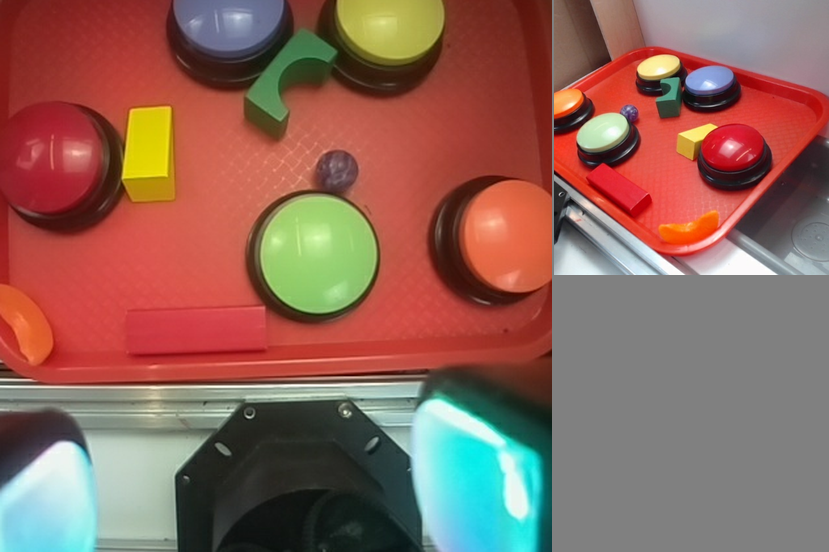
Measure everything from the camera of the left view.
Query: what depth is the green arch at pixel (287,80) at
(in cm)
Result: ~28.3 cm
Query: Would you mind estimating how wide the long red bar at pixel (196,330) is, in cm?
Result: ~2.8 cm
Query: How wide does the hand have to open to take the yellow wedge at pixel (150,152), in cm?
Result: ~3.2 cm
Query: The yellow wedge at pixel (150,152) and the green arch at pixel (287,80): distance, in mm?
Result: ~102 mm
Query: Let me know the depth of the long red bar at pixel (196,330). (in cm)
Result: ~27.6 cm
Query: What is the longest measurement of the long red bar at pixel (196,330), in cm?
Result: ~9.0 cm
